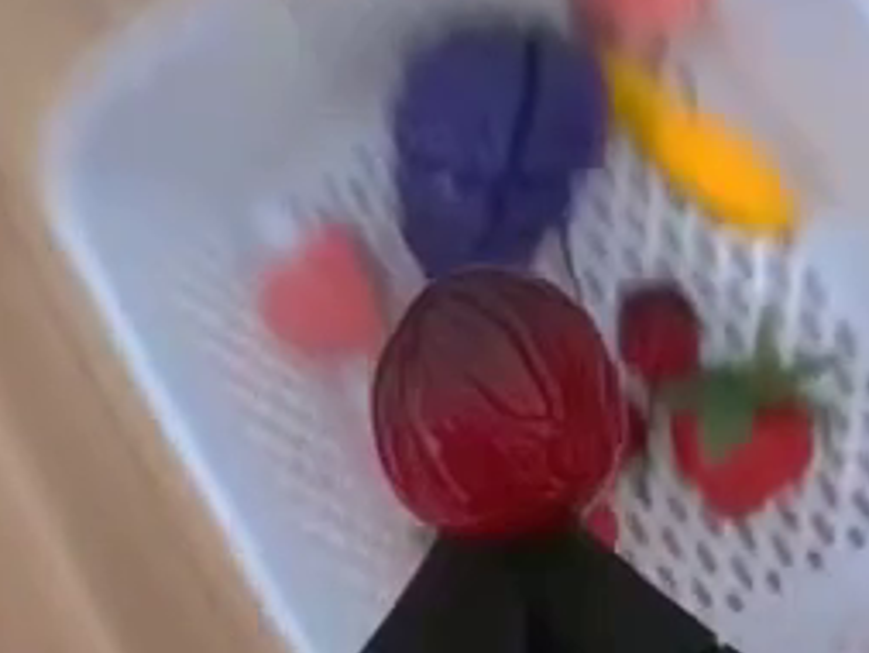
Question: Which side of the red berry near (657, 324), right or left from the camera's view, can a gripper come in from sideways with no risk of bumping the small dark red toy fruit near (499, 396)?
Answer: Right.

Question: If a robot wrongly reported which side of the small dark red toy fruit near (499, 396) the red berry is on, what did it report, right or left?
Answer: Left.

Question: Is the claim 'the red berry is nearer the camera than the small dark red toy fruit near (499, 396)' true?
Answer: No.

Question: Moving straight at a fixed speed, which of the small dark red toy fruit near (499, 396) or the red berry would take the camera more seconds to touch?
Answer: The red berry.

